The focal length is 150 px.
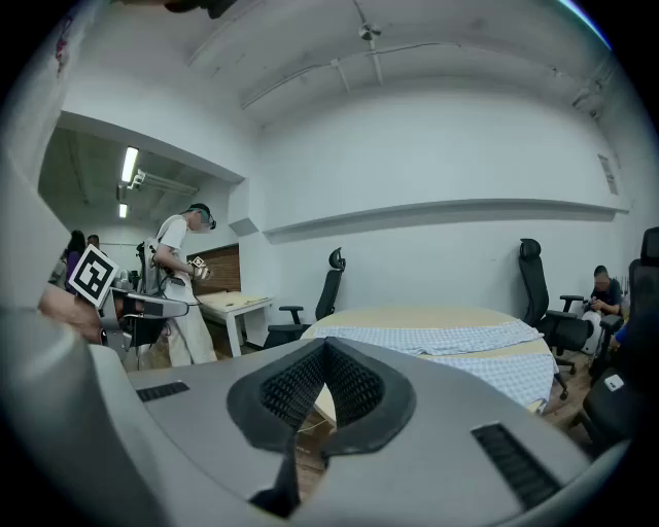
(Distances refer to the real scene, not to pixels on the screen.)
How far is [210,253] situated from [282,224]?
1828mm

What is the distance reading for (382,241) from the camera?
4.427 feet

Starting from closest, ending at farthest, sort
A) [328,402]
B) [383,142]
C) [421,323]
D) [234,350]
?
1. [328,402]
2. [421,323]
3. [234,350]
4. [383,142]

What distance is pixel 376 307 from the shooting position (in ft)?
3.19

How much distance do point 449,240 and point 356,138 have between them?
4.223ft

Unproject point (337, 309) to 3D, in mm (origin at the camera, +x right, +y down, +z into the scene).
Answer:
(98, 484, 1498)

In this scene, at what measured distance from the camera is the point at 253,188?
1.64 metres

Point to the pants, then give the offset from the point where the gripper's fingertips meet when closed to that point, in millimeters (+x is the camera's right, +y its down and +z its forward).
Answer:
(452, 340), offset (453, 232, 327)

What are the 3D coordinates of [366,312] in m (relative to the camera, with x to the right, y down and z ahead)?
(0.234, 0.315, 0.903)

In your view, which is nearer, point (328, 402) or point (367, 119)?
point (328, 402)

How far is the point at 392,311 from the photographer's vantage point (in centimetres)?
85.6

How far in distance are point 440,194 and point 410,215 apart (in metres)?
0.31

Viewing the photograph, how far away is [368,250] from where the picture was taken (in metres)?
1.40

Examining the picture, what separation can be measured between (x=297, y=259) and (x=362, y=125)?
5.212 ft

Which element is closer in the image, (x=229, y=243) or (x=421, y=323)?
(x=421, y=323)

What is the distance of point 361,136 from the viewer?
1.28 meters

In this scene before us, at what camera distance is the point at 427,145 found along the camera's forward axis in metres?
1.06

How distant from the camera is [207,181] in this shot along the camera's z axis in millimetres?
2468
